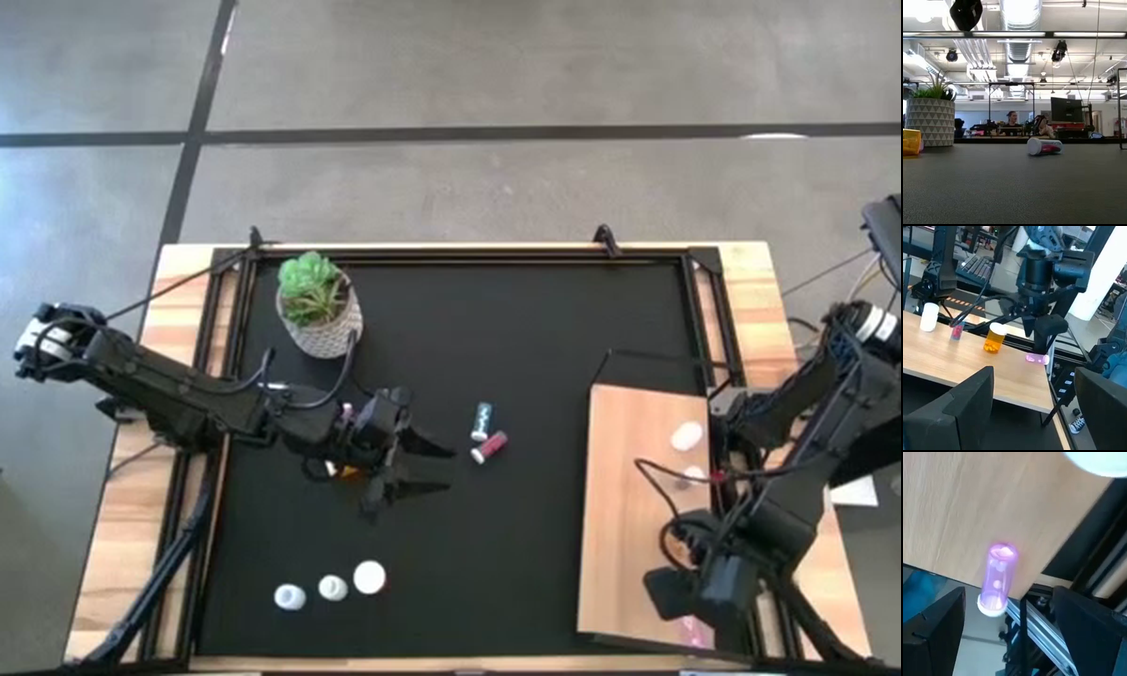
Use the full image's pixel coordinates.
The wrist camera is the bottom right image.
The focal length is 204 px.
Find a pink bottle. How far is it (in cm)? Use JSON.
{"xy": [997, 578], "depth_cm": 17.2}
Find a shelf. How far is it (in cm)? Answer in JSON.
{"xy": [922, 508], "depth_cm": 14.7}
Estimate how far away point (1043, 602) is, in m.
0.266
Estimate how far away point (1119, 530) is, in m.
0.186
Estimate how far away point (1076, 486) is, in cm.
12.7
